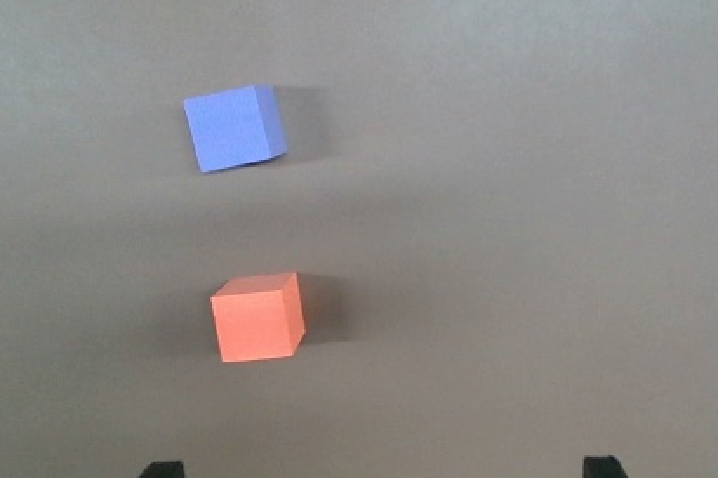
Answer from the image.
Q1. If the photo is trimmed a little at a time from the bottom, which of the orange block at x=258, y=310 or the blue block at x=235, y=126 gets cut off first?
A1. the orange block

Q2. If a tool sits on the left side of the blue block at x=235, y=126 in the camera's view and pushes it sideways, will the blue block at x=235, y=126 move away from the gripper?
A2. no

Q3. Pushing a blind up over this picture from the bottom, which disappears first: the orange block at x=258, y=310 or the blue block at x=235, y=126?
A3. the orange block

